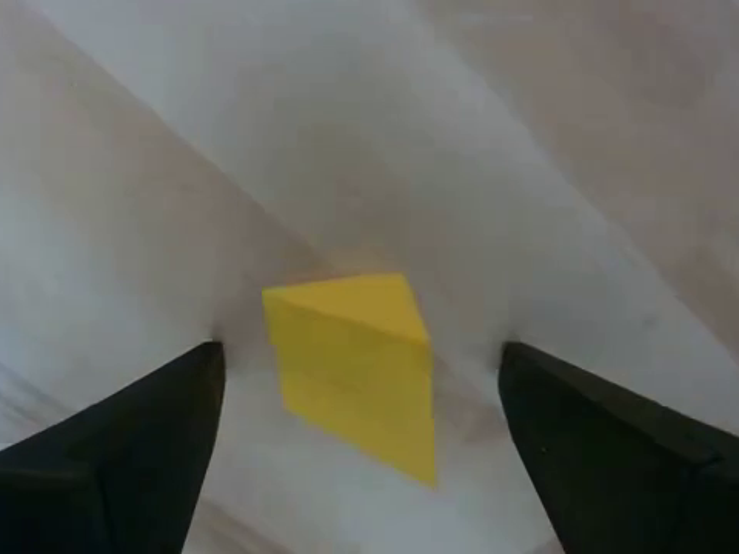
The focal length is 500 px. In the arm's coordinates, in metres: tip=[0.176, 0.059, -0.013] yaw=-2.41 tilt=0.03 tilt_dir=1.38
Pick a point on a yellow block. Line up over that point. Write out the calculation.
Yellow block: at (356, 367)
Going straight down, the gripper lands at: (365, 364)
Error right in the picture ≈ -0.002 m
Error up in the picture ≈ 0.002 m
Picture right, in the arm's axes = (cos(yaw), sin(yaw)) = (cos(-2.41), sin(-2.41)) = (-0.744, -0.668)
Picture up, in the arm's axes = (-sin(yaw), cos(yaw)) = (0.668, -0.744)
Move = error right * picture right + error up * picture up = -0.002 * (-0.744, -0.668) + 0.002 * (0.668, -0.744) = (0.003, 0.000) m
Target = tip + move = (0.176, 0.059) + (0.003, 0.000) = (0.179, 0.059) m
Length of the move = sqrt(0.003^2 + 0.000^2) = 0.003 m
Lined up to begin with (within 0.02 m)? 0.003 < 0.02, so yes
